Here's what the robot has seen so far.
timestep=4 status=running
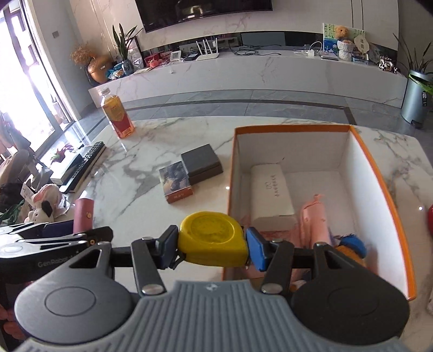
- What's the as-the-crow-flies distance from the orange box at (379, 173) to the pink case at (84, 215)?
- Roughly 14.0 inches.
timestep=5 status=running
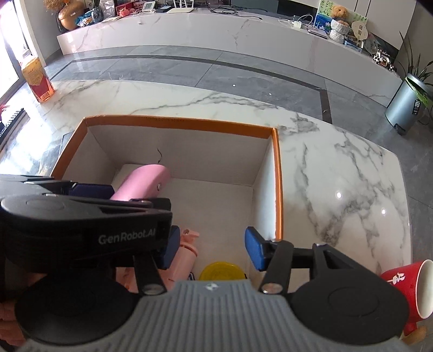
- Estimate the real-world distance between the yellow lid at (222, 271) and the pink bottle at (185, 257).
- Close to 1.6 inches.
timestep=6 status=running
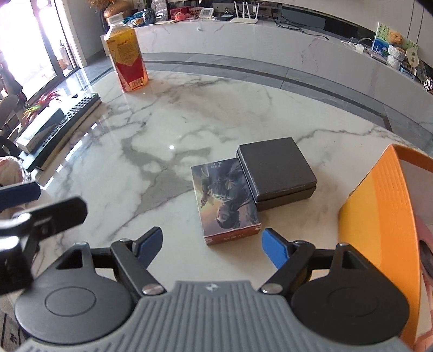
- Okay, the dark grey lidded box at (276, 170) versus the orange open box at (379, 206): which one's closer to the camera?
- Looks like the orange open box.
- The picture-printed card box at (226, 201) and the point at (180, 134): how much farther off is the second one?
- Around 3.6 inches, I think.
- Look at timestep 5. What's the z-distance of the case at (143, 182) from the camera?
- Approximately 6.0 inches.
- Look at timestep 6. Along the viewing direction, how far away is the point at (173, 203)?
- 8.9 inches from the camera.
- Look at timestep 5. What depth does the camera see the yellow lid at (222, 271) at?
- About 7.9 inches.
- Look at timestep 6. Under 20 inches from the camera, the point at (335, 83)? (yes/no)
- no
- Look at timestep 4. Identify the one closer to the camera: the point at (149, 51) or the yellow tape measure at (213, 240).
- The yellow tape measure at (213, 240) sits closer.
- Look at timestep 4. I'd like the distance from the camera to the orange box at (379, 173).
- I'd estimate 8.1 inches.
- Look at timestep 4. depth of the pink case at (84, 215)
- Roughly 6.7 inches.
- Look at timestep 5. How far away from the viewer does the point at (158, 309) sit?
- 1.8 inches.
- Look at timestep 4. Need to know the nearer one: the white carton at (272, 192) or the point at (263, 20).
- The nearer one is the white carton at (272, 192).
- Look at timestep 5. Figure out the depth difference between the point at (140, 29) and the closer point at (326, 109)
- The point at (140, 29) is 9.8 inches farther back.
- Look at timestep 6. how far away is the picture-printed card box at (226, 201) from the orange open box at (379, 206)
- Approximately 5.6 inches.
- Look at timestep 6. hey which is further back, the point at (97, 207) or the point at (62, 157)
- The point at (62, 157) sits farther back.
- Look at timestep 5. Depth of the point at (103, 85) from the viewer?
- Approximately 16.2 inches.
